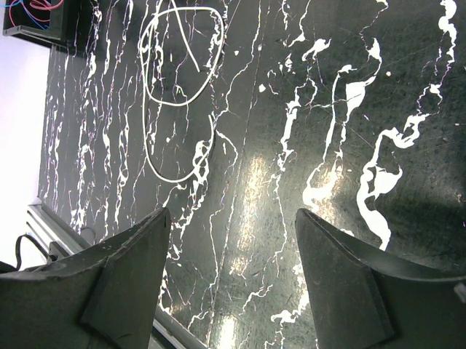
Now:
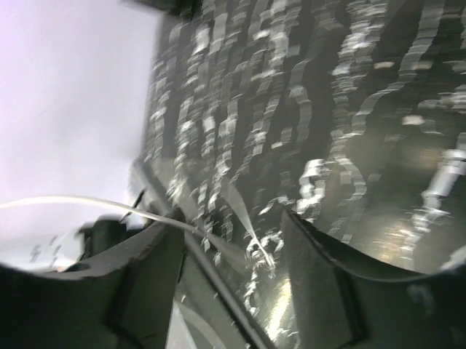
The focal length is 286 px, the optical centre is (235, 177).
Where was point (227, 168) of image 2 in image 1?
[125, 178]
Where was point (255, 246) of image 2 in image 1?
hidden
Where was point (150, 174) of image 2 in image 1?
[47, 214]
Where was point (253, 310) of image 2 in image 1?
[166, 312]
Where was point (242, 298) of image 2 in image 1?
[155, 305]
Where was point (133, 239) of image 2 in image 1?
on the gripper
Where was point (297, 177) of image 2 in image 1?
[186, 164]
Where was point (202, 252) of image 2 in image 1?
hidden
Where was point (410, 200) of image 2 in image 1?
[269, 151]
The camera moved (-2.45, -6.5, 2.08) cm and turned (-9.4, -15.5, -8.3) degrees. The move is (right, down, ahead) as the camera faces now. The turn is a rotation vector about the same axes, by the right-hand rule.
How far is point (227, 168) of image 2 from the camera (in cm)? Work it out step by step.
Same point in image 1: (125, 178)
Lens distortion: small
Corrected for the turn = (125, 178) rotated by (9.4, 15.5, 8.3) degrees = (210, 122)
Disparity in y = 122 - 168 = -46 px
Pixels from centre = 122 - 177 = -55 px
Depth = (focal length * move down - pixels from centre * move ahead) / disparity = (286 * (-6.5) - (-55) * 2.08) / (-46) = (-1859 - (-114.4)) / (-46) = -1744.6 / (-46) = 37.9 cm
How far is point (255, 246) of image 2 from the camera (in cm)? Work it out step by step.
Same point in image 1: hidden, so can't triangulate
Depth ~ 33.4 cm
